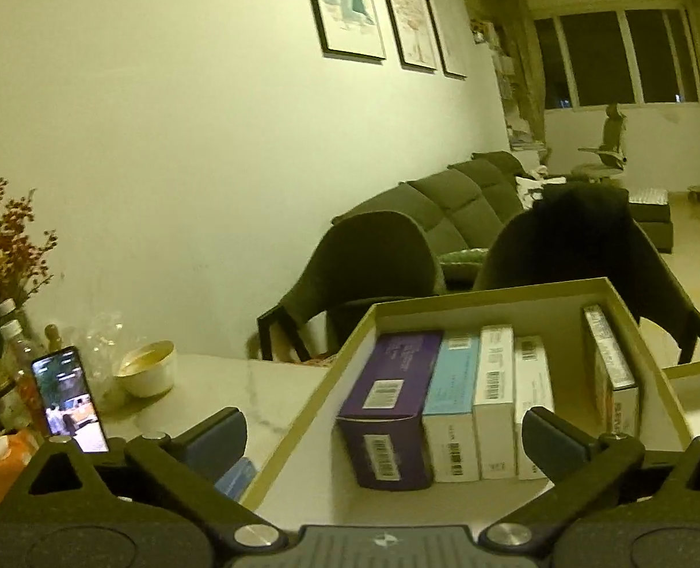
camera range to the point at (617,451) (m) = 0.071
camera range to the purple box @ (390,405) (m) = 0.327
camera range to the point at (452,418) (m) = 0.307
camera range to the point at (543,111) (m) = 3.925
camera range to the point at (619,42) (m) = 3.341
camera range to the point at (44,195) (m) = 0.694
